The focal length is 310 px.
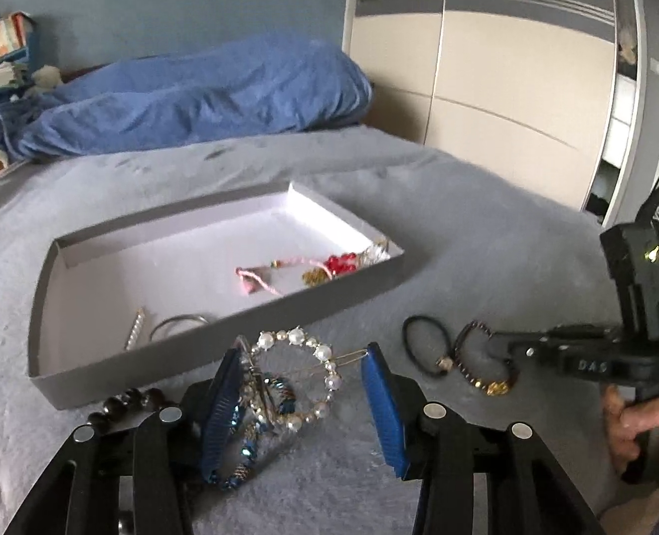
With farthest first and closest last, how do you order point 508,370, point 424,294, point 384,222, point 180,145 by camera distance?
point 180,145, point 384,222, point 424,294, point 508,370

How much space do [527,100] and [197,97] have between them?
127.4 centimetres

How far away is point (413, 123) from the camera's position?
1522 mm

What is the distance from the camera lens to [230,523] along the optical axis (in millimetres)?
101

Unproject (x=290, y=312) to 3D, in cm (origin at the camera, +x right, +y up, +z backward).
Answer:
(-2.6, -3.0, -20.3)

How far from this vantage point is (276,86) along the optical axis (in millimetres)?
903

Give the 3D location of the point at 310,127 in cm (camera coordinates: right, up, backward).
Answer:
(-5.6, 46.8, -95.3)

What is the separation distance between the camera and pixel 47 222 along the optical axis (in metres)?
0.317

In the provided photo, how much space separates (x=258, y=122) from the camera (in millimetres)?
894

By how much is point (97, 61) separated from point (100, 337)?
1721 mm

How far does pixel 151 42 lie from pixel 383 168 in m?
1.516

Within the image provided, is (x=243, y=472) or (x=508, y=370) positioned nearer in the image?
(x=243, y=472)

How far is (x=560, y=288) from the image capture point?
30.8 centimetres

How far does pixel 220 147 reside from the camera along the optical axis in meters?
0.690

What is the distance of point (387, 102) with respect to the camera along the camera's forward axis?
5.333 feet

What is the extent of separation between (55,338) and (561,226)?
763 mm

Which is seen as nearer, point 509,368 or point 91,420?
point 91,420

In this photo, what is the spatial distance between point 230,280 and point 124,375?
130 millimetres

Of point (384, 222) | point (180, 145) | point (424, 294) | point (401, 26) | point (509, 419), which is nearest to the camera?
point (509, 419)

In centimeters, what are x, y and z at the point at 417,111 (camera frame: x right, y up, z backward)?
(49.1, 84.5, -147.5)

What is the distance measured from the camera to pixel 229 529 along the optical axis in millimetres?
99

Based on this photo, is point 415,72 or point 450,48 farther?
point 415,72

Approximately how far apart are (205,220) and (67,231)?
21.7 cm
